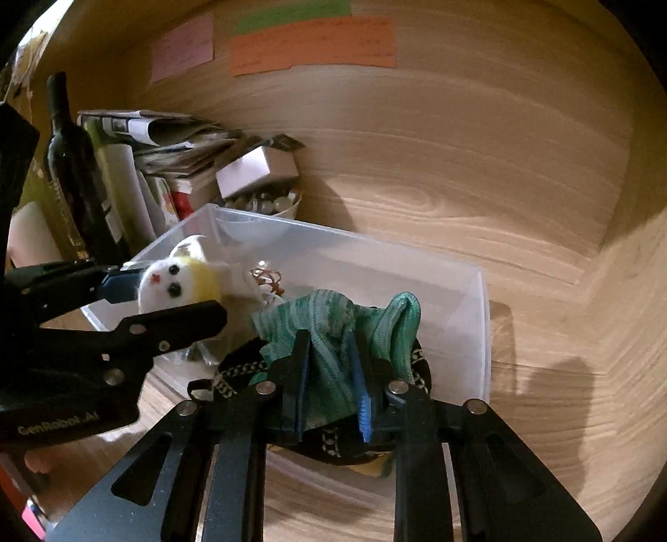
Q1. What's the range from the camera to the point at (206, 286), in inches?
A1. about 4.8in

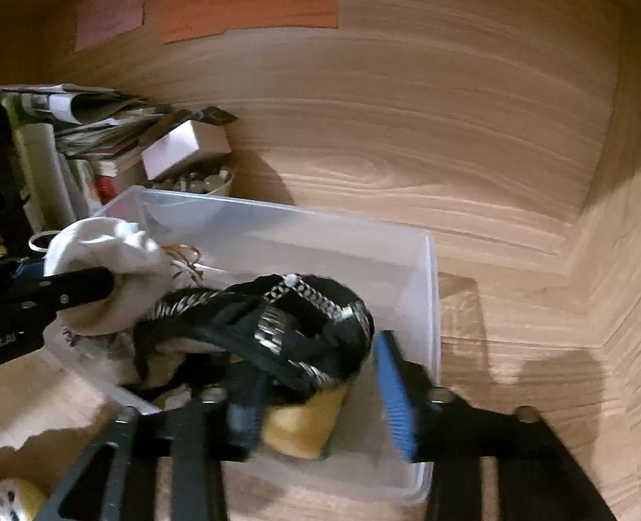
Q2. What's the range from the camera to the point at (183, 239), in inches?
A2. about 9.7in

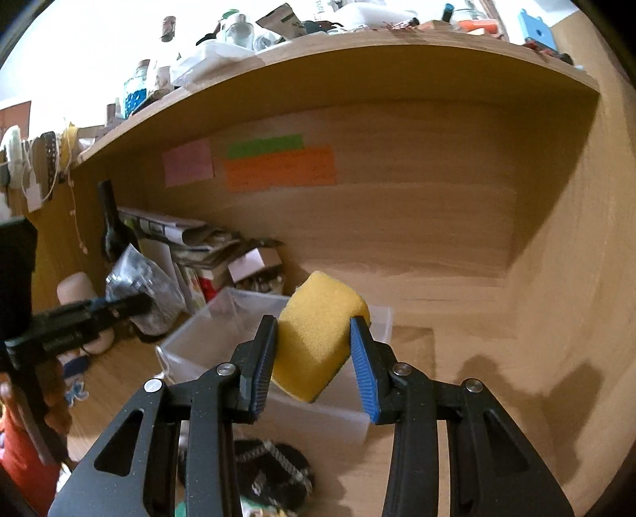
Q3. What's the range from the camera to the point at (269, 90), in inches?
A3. about 8.4in

